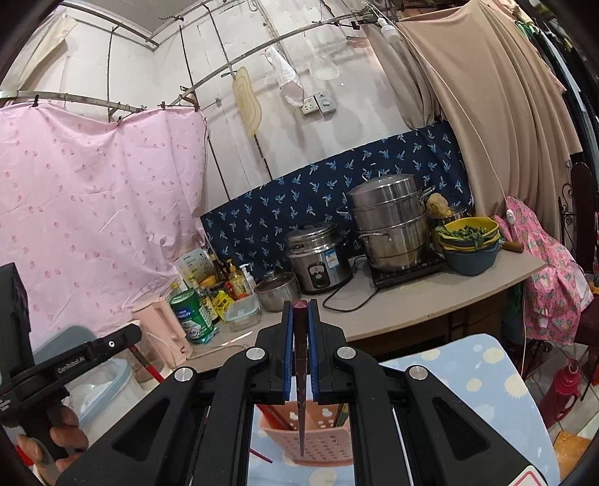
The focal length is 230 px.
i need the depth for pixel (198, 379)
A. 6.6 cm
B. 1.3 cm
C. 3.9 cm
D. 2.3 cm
A
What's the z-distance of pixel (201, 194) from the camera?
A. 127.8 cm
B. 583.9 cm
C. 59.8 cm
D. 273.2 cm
A
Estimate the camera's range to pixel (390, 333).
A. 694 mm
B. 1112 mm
A
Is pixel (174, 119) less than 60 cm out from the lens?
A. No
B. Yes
A
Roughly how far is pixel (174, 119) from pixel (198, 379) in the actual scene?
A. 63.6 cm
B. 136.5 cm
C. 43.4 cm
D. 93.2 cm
B
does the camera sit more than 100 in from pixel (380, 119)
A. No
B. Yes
A
